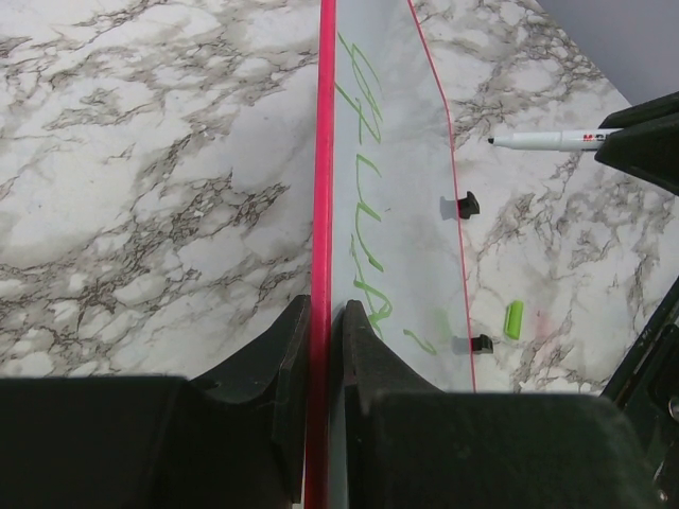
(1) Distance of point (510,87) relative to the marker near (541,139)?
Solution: 17.4 in
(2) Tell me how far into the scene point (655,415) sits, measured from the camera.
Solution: 18.0 in
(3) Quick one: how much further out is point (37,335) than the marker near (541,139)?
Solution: 4.7 in
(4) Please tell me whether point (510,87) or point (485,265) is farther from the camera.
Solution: Point (510,87)
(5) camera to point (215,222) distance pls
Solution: 14.9 in
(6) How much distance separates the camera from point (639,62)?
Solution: 24.4 in
